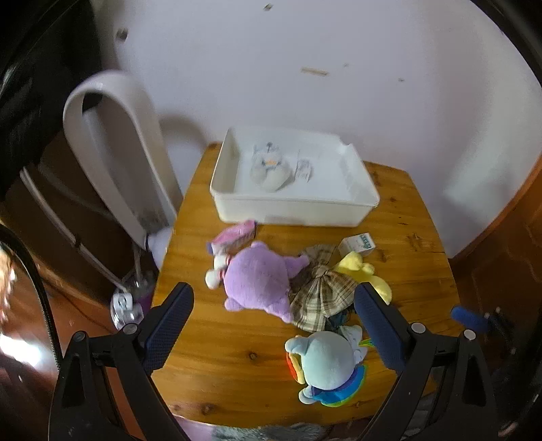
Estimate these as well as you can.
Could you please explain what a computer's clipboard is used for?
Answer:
It temporarily holds copied or cut data so that it can be pasted elsewhere.
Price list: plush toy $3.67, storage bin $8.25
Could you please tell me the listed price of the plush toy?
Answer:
$3.67
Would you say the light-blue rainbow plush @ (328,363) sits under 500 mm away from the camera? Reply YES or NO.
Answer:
YES
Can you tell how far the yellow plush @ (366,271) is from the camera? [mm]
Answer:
269 mm
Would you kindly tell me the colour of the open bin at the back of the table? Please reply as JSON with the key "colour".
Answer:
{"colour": "white"}
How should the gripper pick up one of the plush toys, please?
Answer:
Squeeze gently around its body
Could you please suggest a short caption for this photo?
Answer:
Soft toys and a white bin on a wooden table
